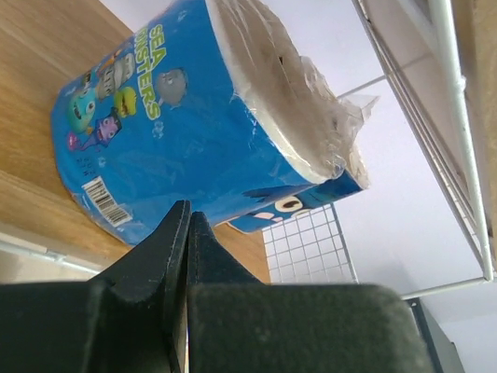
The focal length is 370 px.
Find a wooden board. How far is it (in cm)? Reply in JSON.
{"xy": [3, 26], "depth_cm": 18.0}
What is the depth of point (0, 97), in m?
0.163
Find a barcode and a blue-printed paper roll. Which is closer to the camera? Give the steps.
Barcode: at (96, 191), depth ~ 16.7 cm
Blue-printed paper roll: at (201, 112), depth ~ 13.7 cm
Compare the depths: 13.7 < 16.7
Closer to the camera: blue-printed paper roll
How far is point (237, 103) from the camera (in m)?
0.130
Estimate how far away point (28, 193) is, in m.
0.156
